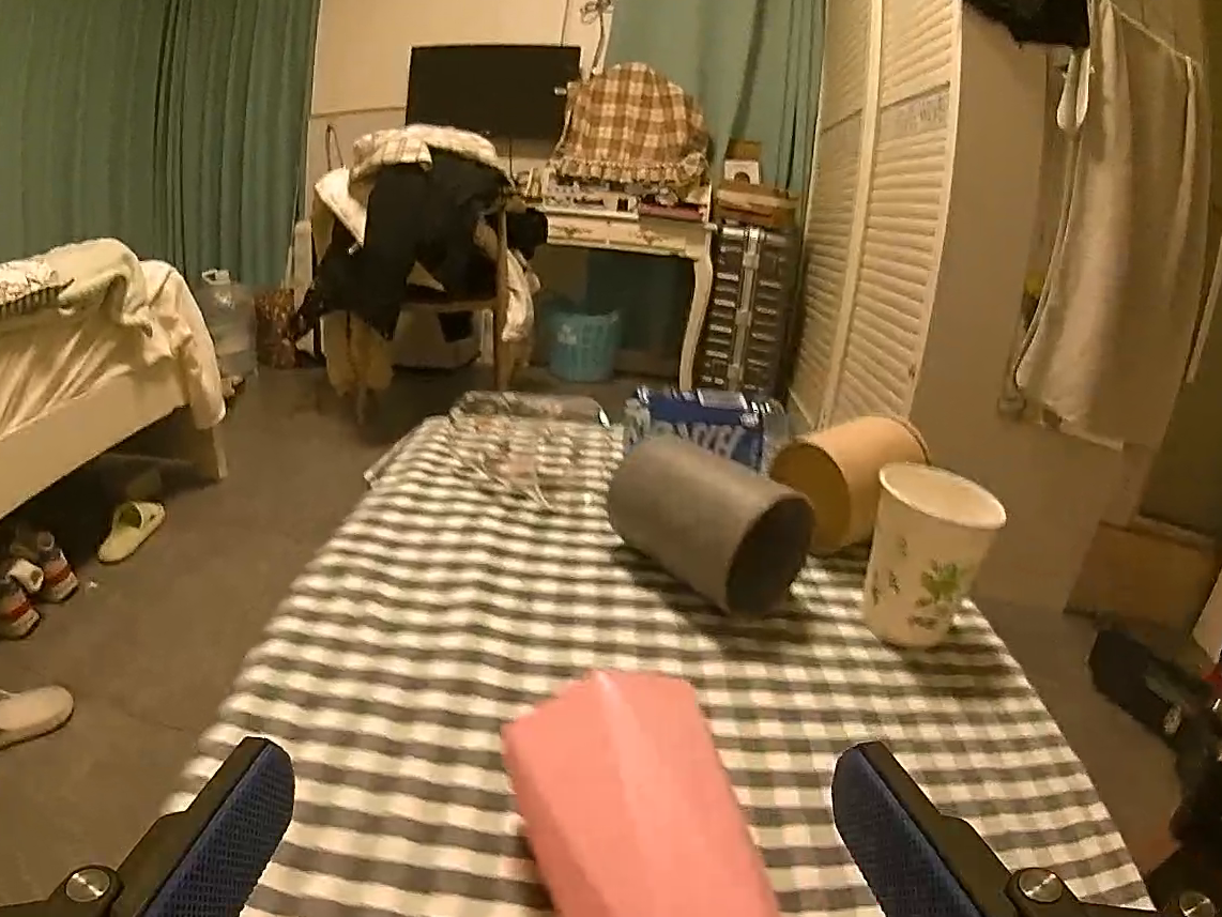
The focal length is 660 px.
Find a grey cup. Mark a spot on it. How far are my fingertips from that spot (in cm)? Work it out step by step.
Where the fingertips would meet: at (561, 729), depth ≈ 13.1 cm
Grey cup: at (715, 522), depth ≈ 30.8 cm
Forward = object depth - fingertip depth = 30.8 - 13.1 = 17.7 cm
Right of the fingertips ≈ 7.3 cm
Down from the fingertips ≈ -5.2 cm
Straight-line distance = √(forward² + right² + down²) = √(17.7² + 7.3² + (-5.2)²) = 19.8 cm
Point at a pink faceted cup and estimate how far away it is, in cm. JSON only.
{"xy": [651, 854], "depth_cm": 15.1}
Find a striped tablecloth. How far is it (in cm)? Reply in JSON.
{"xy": [415, 640], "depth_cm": 29.9}
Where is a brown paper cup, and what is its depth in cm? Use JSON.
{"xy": [854, 474], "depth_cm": 36.2}
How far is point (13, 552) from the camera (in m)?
0.985
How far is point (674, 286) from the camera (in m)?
2.443
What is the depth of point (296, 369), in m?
2.557
